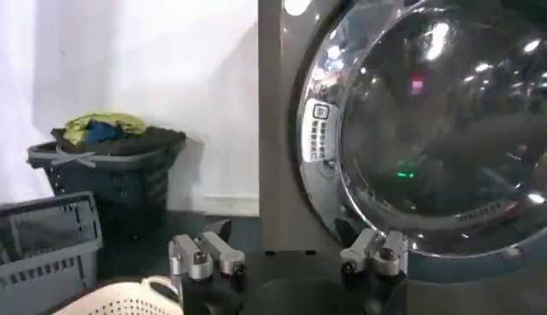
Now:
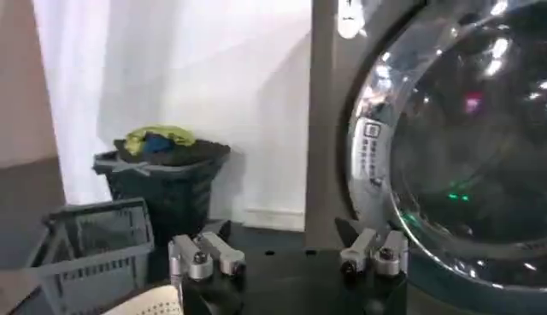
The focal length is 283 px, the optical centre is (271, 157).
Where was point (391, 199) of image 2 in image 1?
[342, 181]
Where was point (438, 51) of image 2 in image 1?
[384, 31]
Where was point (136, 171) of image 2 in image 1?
[79, 163]
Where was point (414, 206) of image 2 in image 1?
[364, 186]
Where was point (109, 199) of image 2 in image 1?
[50, 194]
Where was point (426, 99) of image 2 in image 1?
[374, 80]
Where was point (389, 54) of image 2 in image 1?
[336, 34]
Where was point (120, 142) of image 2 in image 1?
[60, 131]
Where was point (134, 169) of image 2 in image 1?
[77, 161]
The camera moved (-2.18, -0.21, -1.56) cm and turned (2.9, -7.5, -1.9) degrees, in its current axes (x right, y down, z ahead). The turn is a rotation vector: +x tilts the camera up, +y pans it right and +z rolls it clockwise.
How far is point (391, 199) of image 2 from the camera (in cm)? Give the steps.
In image 1: (342, 181)
Lens distortion: small
Corrected for the turn = (342, 181) rotated by (-2.9, 7.5, 1.9) degrees = (382, 200)
Disparity in x = 382 - 391 = -9 px, too small to triangulate
Depth by eye ~ 45.4 cm
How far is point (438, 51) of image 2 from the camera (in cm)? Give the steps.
In image 1: (384, 31)
Lens distortion: small
Corrected for the turn = (384, 31) rotated by (-2.9, 7.5, 1.9) degrees = (431, 45)
Disparity in x = 431 - 438 = -7 px, too small to triangulate
Depth by eye ~ 39.9 cm
